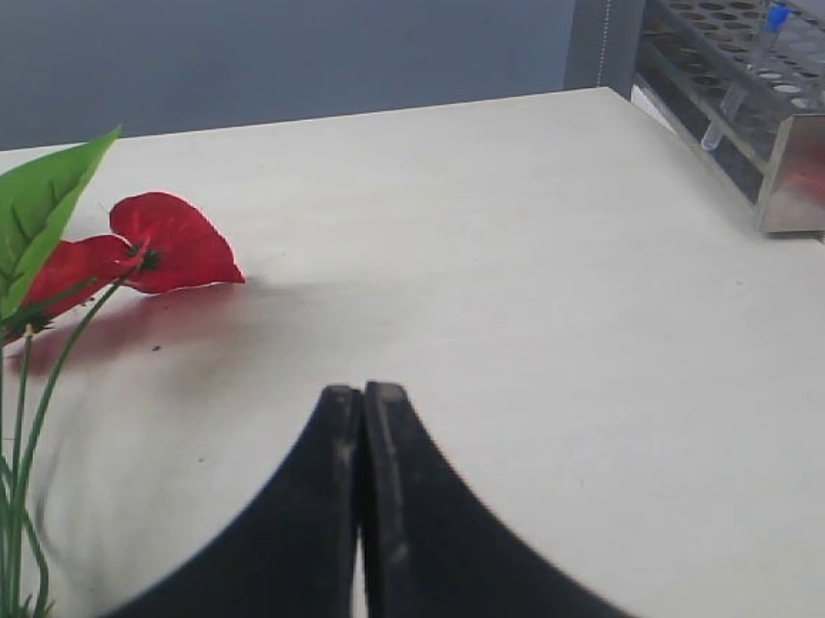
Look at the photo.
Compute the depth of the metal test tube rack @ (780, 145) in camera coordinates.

It's roughly 45.9 cm from the lens.

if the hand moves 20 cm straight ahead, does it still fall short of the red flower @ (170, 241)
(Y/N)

Y

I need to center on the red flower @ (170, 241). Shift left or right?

left

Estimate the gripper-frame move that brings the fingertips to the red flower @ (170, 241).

Shift 10.9 cm to the left, 6.5 cm down and 27.8 cm forward.

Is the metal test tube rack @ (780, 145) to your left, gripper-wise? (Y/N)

N

